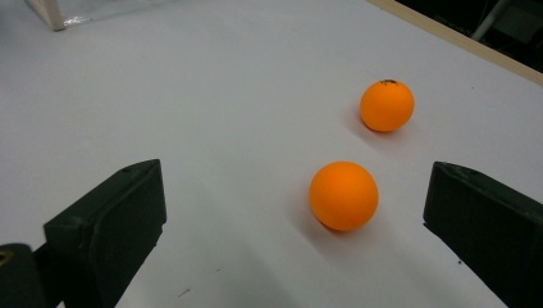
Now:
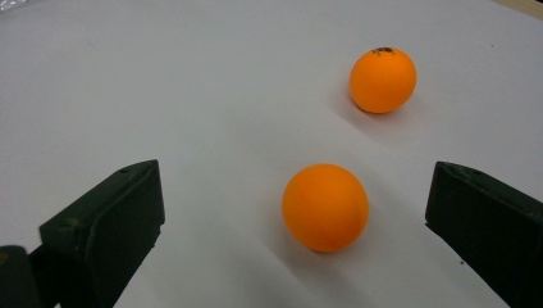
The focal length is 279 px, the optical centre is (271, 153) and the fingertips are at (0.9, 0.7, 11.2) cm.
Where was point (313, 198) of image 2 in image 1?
[337, 184]
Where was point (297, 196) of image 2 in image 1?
[323, 184]
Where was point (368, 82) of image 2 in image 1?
[376, 106]
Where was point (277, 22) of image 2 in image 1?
[298, 54]
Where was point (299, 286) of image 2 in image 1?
[320, 259]
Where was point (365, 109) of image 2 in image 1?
[372, 128]
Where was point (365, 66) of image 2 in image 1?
[374, 93]
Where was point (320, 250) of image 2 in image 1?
[339, 229]
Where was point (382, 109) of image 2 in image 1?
[386, 128]
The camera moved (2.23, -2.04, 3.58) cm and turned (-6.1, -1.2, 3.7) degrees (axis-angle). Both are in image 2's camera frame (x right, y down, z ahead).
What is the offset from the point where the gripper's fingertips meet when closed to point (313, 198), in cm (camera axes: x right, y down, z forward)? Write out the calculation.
In image 1: (337, 184)
Lens distortion: small
Corrected for the turn = (337, 184) rotated by (6.1, 1.2, -3.7) degrees = (344, 150)
Shift in y = 150 − 198 = -48 px
Pixels from centre = 150 − 153 = -3 px
Depth = (focal length × move down − pixels from centre × move ahead) ÷ shift = (279 × (-2.04) − (-3) × 3.58) ÷ (-48) = (-569.16 − (-10.74)) ÷ (-48) = -558.42 ÷ (-48) = 11.6 cm
Right of the camera = (x − centre x) × depth ÷ focal length = (313 − 271) × 11.6 ÷ 279 = 1.7 cm
Down from the camera = (y − centre y) × depth ÷ focal length = (198 − 153) × 11.6 ÷ 279 = 1.9 cm
Offset = (right, down, depth) − fingertips = (1.7, 1.9, 11.6) − (0.9, 0.7, 11.2) = (0.8, 1.2, 0.4) cm
Would closing now pinch that exact spot? maybe
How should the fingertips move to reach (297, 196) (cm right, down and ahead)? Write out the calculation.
In image 1: (323, 184)
Lens distortion: small
Corrected for the turn = (323, 184) rotated by (6.1, 1.2, -3.7) degrees = (330, 151)
Shift in y = 151 − 196 = -45 px
Pixels from centre = 151 − 153 = -2 px
Depth = (focal length × move down − pixels from centre × move ahead) ÷ shift = (279 × (-2.04) − (-2) × 3.58) ÷ (-45) = (-569.16 − (-7.16)) ÷ (-45) = -562 ÷ (-45) = 12.5 cm
Right of the camera = (x − centre x) × depth ÷ focal length = (297 − 271) × 12.5 ÷ 279 = 1.2 cm
Down from the camera = (y − centre y) × depth ÷ focal length = (196 − 153) × 12.5 ÷ 279 = 1.9 cm
Offset = (right, down, depth) − fingertips = (1.2, 1.9, 12.5) − (0.9, 0.7, 11.2) = (0.3, 1.2, 1.3) cm
Would closing now pinch that exact spot? maybe
